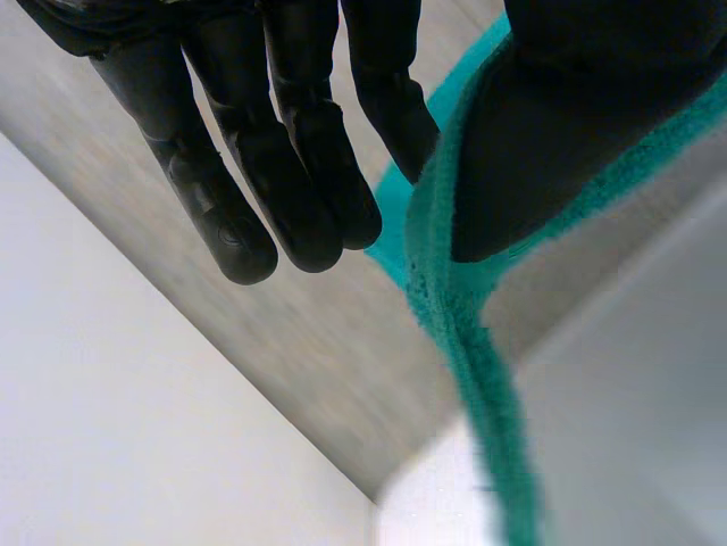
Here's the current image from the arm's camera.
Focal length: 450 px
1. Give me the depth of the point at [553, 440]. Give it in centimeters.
43.0 centimeters
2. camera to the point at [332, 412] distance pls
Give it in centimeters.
64.1 centimeters
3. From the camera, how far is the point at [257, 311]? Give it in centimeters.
63.1 centimeters
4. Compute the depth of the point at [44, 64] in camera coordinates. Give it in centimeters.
60.5 centimeters
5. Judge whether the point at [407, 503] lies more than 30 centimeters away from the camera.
Yep
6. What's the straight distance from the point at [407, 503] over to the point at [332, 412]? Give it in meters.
0.157 meters
